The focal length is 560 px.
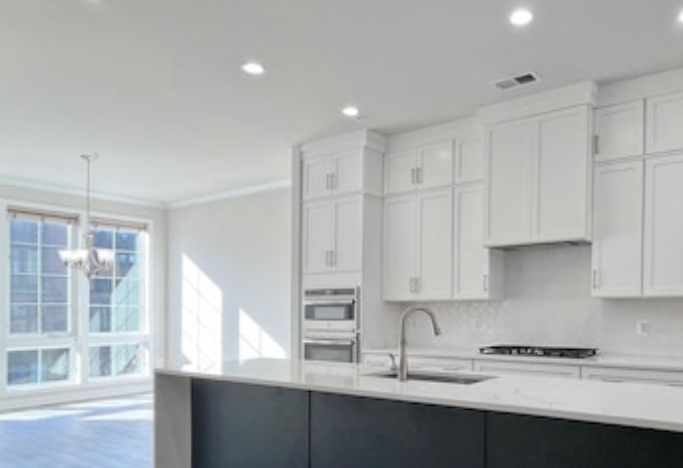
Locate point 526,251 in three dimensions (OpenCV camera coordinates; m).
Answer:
(1.65, 0.16, 4.83)

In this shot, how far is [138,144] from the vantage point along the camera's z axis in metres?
6.27

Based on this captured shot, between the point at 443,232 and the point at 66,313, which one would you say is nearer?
the point at 443,232

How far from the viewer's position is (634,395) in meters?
2.10

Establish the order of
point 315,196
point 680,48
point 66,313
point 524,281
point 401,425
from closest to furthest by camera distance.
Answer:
1. point 401,425
2. point 680,48
3. point 524,281
4. point 315,196
5. point 66,313

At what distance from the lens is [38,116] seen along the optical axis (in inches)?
217

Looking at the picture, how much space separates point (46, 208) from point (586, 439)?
7858mm

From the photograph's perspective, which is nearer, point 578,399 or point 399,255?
point 578,399

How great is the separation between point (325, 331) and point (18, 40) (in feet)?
10.4

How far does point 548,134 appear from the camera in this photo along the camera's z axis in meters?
4.39

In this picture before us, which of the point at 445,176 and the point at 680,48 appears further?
the point at 445,176

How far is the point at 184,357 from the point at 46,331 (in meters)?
1.78

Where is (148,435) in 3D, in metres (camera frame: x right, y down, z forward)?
(-1.85, 1.99, 5.66)

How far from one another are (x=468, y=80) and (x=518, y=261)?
1605 mm

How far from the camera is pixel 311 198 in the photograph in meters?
5.90

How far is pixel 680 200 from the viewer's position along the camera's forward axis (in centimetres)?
373

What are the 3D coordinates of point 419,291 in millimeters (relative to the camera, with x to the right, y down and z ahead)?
(734, 544, 5159)

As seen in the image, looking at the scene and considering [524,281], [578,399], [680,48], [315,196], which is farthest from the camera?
[315,196]

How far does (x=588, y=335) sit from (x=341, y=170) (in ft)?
9.20

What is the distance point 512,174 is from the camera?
4.55 metres

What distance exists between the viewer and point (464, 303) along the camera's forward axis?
522cm

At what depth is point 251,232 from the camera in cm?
812

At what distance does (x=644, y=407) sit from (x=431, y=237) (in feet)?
11.2
